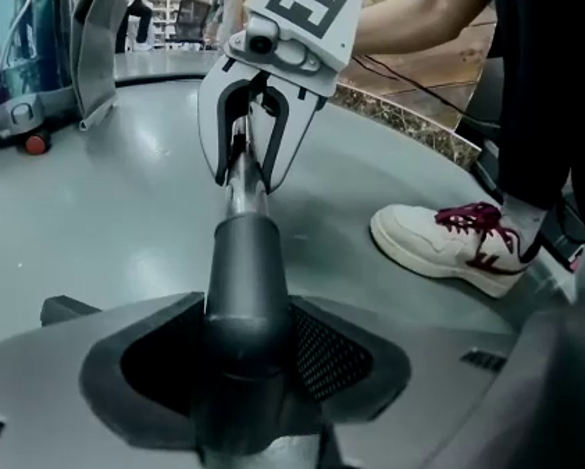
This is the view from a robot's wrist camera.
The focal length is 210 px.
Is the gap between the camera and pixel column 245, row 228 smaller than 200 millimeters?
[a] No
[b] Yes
b
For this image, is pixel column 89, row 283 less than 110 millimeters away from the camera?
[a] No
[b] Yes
a
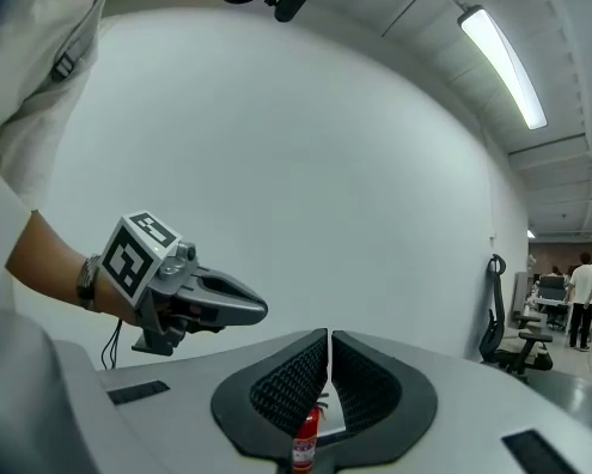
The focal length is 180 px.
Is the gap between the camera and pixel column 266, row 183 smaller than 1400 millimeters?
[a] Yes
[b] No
a
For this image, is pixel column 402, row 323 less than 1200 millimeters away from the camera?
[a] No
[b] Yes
b
